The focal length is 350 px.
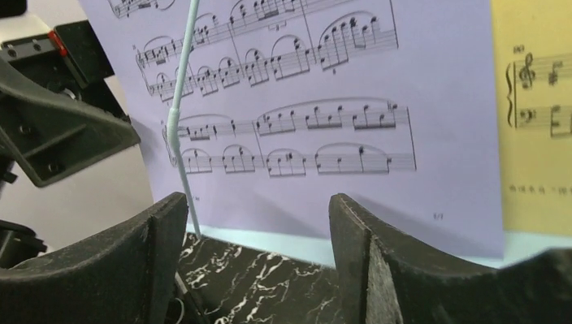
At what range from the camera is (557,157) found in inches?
4.45

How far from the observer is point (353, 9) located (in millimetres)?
127

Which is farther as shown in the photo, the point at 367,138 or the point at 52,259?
the point at 367,138

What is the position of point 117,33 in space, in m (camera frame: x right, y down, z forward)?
(-0.100, -0.076, 0.204)

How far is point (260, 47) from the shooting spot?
15.6cm

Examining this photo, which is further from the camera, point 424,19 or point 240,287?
point 240,287

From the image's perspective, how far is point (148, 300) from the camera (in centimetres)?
10.1

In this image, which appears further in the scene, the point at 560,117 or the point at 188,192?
the point at 188,192

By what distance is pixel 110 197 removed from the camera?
2.885 ft

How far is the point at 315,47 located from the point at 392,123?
0.04m

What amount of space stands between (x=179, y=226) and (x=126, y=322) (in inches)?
1.99

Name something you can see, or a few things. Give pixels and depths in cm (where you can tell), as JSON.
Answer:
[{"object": "lavender sheet", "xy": [295, 81], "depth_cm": 15.3}, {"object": "thin wire clip", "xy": [174, 130]}]

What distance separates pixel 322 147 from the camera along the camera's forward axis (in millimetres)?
157

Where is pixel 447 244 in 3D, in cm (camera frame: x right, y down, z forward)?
(6.3, 3.2, 13.9)

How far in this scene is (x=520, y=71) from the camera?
0.11 meters

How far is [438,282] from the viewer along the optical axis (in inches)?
2.14

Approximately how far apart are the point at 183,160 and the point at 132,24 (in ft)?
0.27
